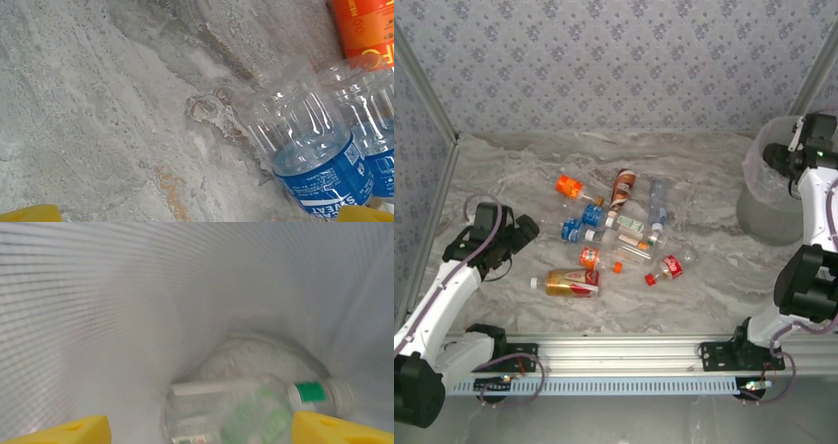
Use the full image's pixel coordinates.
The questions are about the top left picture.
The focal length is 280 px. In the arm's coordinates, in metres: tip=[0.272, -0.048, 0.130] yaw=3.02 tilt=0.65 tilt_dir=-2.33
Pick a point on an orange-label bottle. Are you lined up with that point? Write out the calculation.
Orange-label bottle: at (376, 18)
Going straight down, the gripper lands at: (132, 174)
Error right in the picture ≈ 0.193 m
Error up in the picture ≈ 0.126 m
Picture right, in the arm's axes = (cos(yaw), sin(yaw)) = (cos(3.02), sin(3.02)) = (-0.993, 0.121)
Picture up, in the arm's axes = (-sin(yaw), cos(yaw)) = (-0.121, -0.993)
Move = error right * picture right + error up * picture up = 0.193 * (-0.993, 0.121) + 0.126 * (-0.121, -0.993) = (-0.207, -0.102) m
Target = tip + move = (0.272, -0.048) + (-0.207, -0.102) = (0.065, -0.150) m
Length of the move = sqrt((-0.207)^2 + (-0.102)^2) = 0.231 m
Lined up (within 0.02 m)? 0.231 >= 0.02, so no
